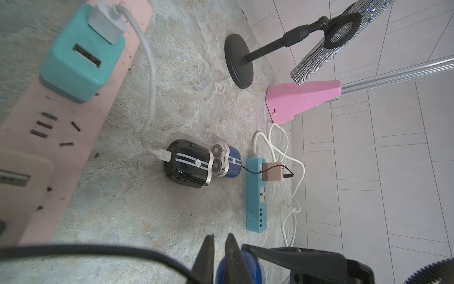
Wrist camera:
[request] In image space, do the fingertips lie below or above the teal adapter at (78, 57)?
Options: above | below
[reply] below
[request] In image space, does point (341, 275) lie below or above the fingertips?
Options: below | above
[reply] below
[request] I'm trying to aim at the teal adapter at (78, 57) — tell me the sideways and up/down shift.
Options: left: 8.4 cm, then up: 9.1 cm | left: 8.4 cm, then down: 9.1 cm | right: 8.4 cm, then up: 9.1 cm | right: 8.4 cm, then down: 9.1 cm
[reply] left: 8.4 cm, then up: 9.1 cm
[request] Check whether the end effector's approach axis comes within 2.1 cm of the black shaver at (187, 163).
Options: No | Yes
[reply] No
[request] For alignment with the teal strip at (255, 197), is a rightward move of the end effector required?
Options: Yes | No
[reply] Yes
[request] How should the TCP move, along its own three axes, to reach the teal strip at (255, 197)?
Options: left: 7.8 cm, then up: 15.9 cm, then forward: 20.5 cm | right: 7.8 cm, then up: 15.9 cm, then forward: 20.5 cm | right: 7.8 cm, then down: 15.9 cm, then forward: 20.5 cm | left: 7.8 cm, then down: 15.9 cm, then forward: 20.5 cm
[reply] right: 7.8 cm, then down: 15.9 cm, then forward: 20.5 cm
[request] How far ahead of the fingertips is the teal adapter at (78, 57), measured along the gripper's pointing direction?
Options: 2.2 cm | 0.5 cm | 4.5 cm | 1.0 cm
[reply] 4.5 cm
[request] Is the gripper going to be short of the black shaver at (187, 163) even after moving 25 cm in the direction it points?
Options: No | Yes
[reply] No
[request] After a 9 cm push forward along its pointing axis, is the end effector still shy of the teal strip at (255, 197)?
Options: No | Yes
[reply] Yes
